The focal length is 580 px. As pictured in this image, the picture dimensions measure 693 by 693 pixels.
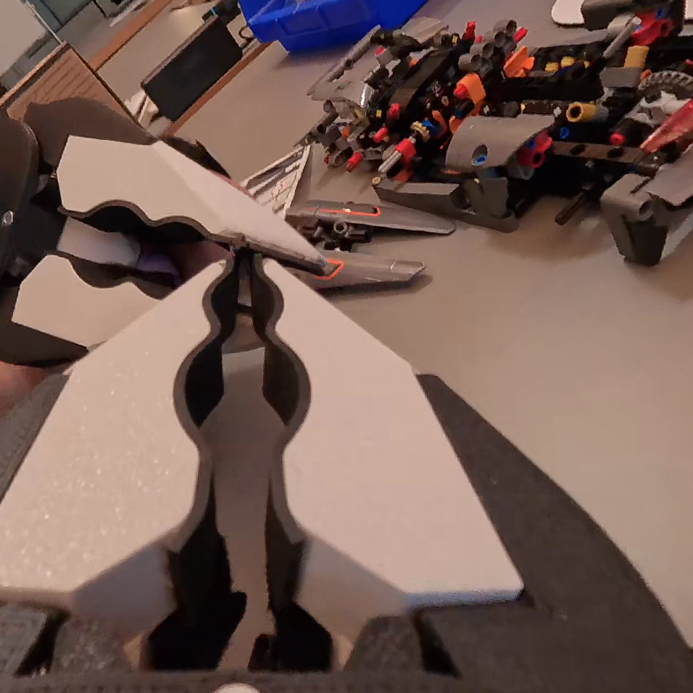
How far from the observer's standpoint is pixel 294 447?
0.270 feet

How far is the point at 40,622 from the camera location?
0.057 m

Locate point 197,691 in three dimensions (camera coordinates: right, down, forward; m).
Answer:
(-0.014, 0.030, 0.051)

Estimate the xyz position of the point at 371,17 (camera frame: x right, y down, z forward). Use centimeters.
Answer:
(1.7, -27.8, 49.0)

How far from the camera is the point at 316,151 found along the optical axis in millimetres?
450

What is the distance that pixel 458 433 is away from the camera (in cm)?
8.9

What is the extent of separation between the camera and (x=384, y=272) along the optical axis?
0.295m

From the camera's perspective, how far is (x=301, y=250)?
14.7cm

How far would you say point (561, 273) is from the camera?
25.5 centimetres

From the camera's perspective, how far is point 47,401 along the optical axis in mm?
82

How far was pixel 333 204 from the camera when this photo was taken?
1.146 feet
